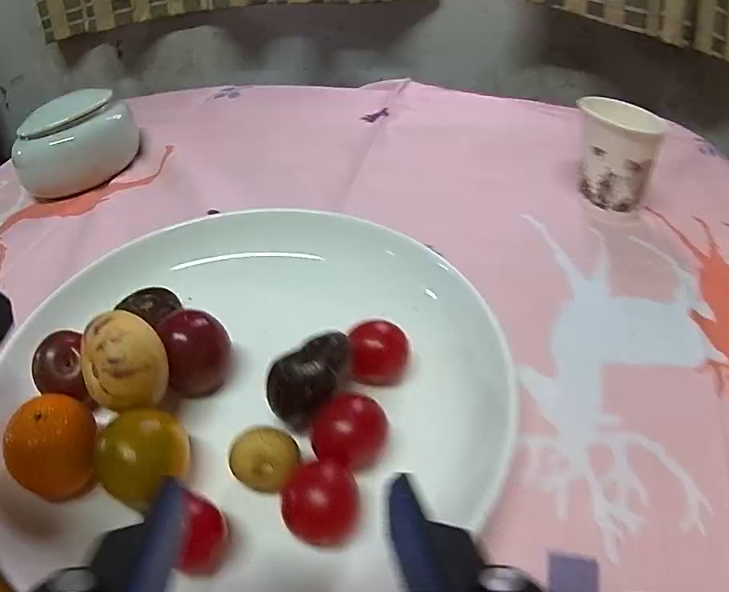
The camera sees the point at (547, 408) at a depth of 226 mm.
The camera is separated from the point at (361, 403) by 190 mm.
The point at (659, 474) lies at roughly 192 mm from the camera.
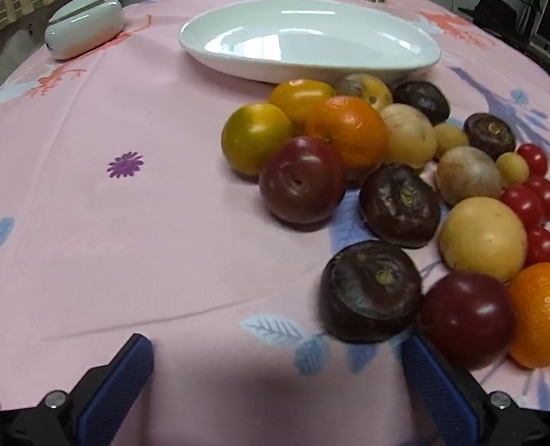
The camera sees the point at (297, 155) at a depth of 128 mm.
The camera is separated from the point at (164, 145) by 187 mm.
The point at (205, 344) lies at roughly 110 mm from the camera.
